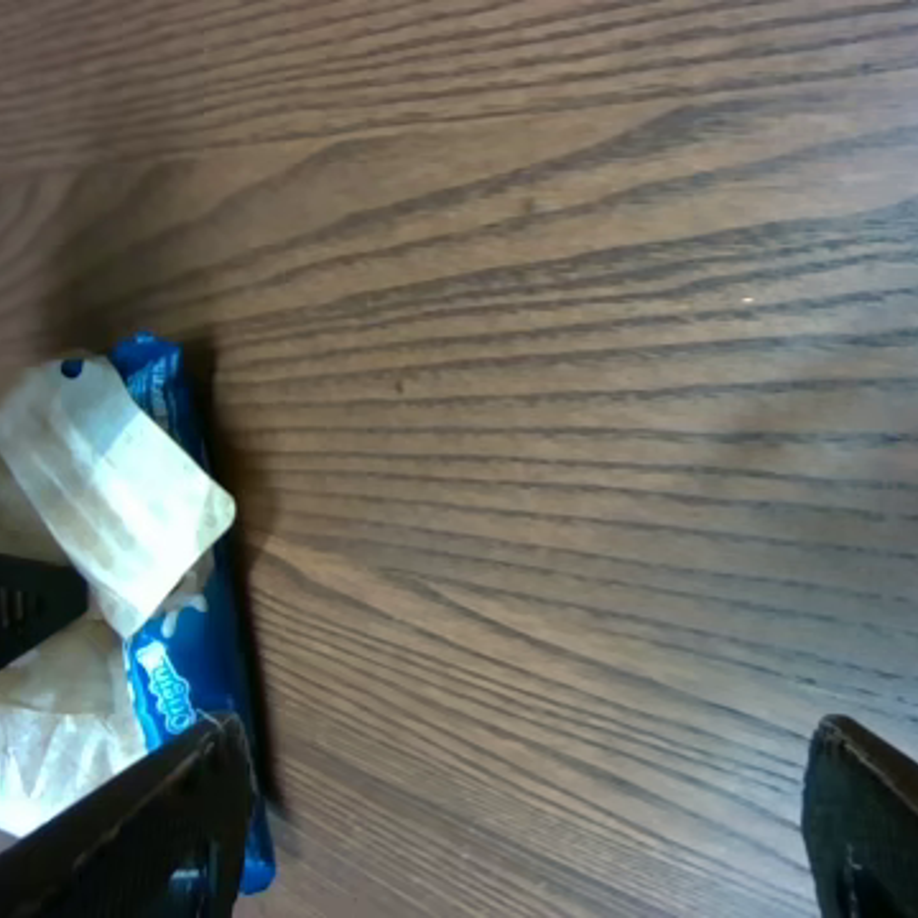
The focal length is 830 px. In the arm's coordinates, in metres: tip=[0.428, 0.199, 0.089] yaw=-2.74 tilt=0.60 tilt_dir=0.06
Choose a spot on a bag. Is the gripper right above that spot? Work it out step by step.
Bag: pixel (98, 549)
Where the gripper would land: (774, 532)
Error right in the picture ≈ -0.198 m
Error up in the picture ≈ -0.034 m
Picture right, in the arm's axes = (cos(yaw), sin(yaw)) = (cos(-2.74), sin(-2.74)) = (-0.920, -0.391)
Picture up, in the arm's axes = (-sin(yaw), cos(yaw)) = (0.391, -0.920)
Move = error right * picture right + error up * picture up = -0.198 * (-0.920, -0.391) + (-0.034) * (0.391, -0.920) = (0.169, 0.109) m
Goal = tip + move = (0.428, 0.199) + (0.169, 0.109) = (0.597, 0.308) m
Distance to move = sqrt(0.169^2 + 0.109^2) = 0.201 m
Lined up (within 0.02 m)? 0.201 >= 0.02, so no
